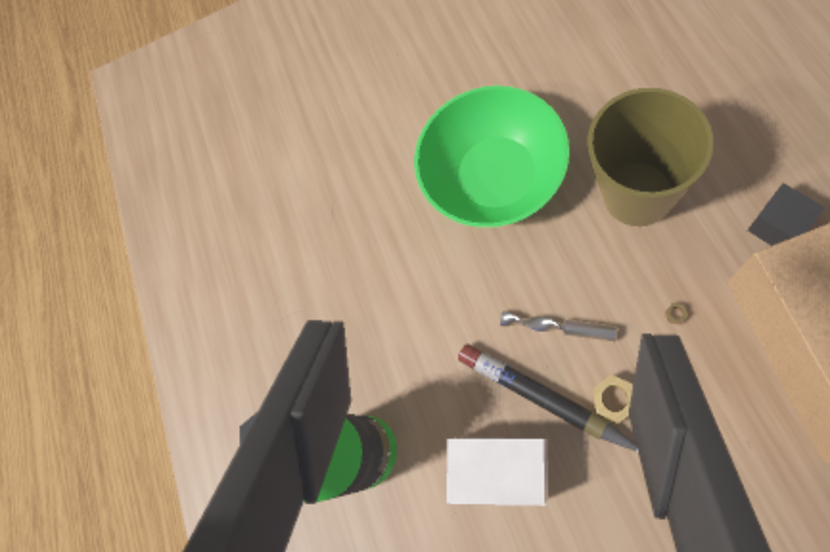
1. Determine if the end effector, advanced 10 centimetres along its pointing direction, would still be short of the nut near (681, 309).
Yes.
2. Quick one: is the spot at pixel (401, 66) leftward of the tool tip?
Yes.
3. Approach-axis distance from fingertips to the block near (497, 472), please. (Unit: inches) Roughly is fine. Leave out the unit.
6
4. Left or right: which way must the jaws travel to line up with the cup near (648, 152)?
right
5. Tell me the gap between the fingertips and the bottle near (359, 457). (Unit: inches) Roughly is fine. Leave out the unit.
9
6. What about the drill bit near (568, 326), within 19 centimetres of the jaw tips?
No.
